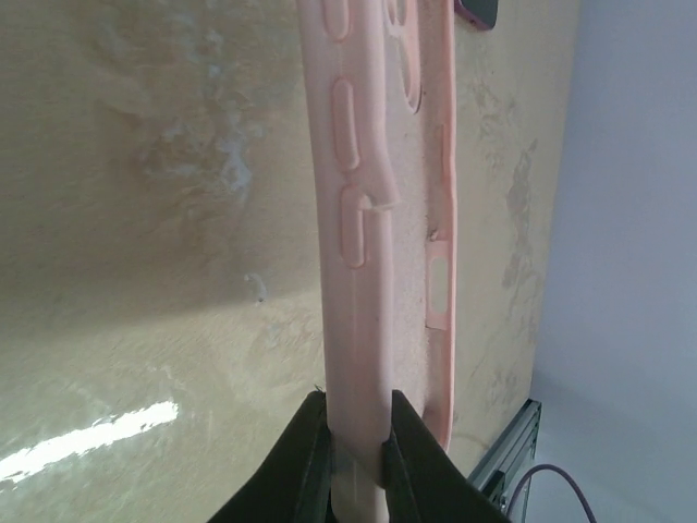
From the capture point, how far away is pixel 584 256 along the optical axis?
65.3 centimetres

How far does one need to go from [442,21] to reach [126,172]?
102 millimetres

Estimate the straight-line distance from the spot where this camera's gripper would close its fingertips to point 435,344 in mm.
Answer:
50

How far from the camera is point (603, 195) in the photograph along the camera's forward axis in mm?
633

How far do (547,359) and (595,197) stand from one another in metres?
0.267

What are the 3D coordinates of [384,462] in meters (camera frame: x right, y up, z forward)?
(0.006, -0.036, 0.076)

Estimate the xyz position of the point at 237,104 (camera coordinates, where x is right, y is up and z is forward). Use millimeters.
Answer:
(-38, 53, 143)

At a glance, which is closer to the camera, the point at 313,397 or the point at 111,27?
the point at 313,397

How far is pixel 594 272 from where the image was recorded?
2.126 feet

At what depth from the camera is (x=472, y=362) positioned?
1.283ft

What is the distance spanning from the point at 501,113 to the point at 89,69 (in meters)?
0.336

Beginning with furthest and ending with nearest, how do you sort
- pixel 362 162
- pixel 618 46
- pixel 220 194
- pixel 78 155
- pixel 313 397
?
pixel 618 46
pixel 220 194
pixel 78 155
pixel 313 397
pixel 362 162

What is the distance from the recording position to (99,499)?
12.2cm

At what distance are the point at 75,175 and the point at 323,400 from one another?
83mm

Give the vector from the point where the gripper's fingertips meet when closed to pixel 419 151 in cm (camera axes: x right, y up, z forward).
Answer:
(1.9, 6.6, 2.9)

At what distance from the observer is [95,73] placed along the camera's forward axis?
106 millimetres

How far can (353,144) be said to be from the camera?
6.1cm

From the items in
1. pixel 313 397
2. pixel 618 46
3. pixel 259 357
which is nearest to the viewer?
pixel 313 397

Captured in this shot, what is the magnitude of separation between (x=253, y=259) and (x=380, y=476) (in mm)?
100

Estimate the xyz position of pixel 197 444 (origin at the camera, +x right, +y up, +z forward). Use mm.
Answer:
(-53, -64, 148)

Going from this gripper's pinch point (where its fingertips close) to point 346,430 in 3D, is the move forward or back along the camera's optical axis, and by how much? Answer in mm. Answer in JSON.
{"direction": "back", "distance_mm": 24}

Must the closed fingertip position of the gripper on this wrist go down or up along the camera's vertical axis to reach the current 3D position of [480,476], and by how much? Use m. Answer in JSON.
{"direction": "down", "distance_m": 0.210}

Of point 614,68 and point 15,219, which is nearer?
point 15,219

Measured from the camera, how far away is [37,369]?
105 millimetres

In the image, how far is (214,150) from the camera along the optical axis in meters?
0.138

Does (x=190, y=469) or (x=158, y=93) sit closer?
(x=158, y=93)

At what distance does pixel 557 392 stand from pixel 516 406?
16.0 cm
